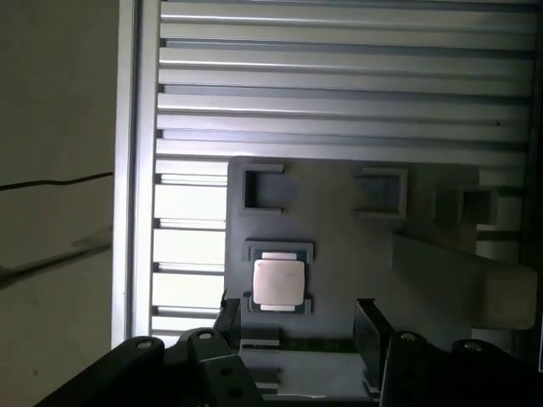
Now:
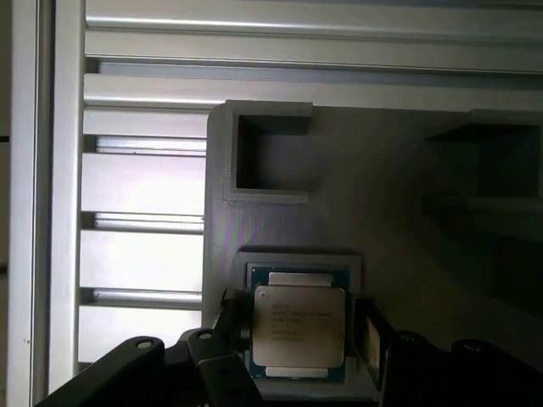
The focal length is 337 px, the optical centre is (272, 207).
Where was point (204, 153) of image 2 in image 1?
[225, 183]
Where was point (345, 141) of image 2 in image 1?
[305, 177]
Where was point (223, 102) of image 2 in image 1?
[236, 155]
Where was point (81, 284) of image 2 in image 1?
[154, 260]
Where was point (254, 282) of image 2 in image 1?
[254, 257]
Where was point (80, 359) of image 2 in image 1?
[153, 303]
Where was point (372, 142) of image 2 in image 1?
[320, 178]
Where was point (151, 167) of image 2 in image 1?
[194, 192]
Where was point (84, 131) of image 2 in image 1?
[156, 171]
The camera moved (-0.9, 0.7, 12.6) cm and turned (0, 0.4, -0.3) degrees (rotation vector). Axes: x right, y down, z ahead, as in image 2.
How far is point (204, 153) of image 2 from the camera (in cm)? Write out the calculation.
Match in image 1: (225, 183)
Lens distortion: small
Without the rotation = (225, 183) rotated by (0, -0.4, 0.3) degrees = (223, 183)
Disparity in y = 183 - 153 = 30 px
Pixels from centre = 183 - 207 = -24 px
Depth = (focal length * move down - pixels from centre * move ahead) / disparity = (337 * 0.7 - (-24) * 12.6) / 30 = (235.9 - (-302.4)) / 30 = 538.3 / 30 = 17.9 cm
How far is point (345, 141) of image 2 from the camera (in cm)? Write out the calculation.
Match in image 1: (305, 177)
Lens distortion: small
Without the rotation = (305, 177) rotated by (0, -0.4, 0.3) degrees = (303, 177)
Disparity in x = 303 - 345 = -42 px
Pixels from centre = 303 - 272 = 31 px
Depth = (focal length * move right - pixels from centre * move ahead) / disparity = (337 * (-0.9) - 31 * 12.6) / (-42) = (-303.3 - 390.6) / (-42) = -693.9 / (-42) = 16.5 cm
